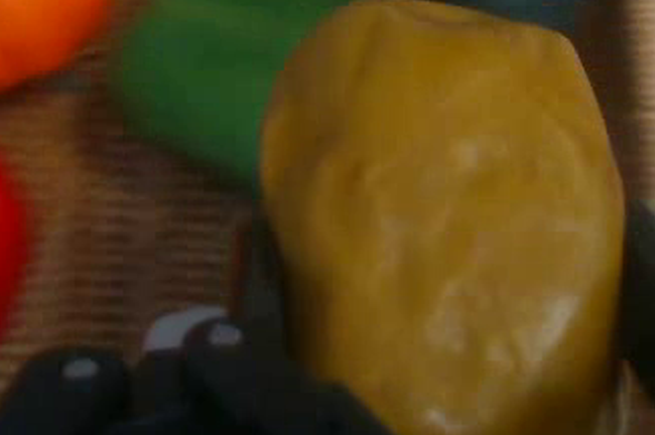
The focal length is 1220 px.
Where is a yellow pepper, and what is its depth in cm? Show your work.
Pixel: (446, 222)
Edges: (275, 232), (623, 232)
Span in the image = 623 - 275 = 348 px
Real span ≈ 4.5 cm
Distance from the camera = focal length × real span / span in the image = 1220 × 4.5 / 348 = 15.8 cm
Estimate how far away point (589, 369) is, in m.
0.15
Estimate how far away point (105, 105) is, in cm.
38.6
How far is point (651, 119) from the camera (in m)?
0.30
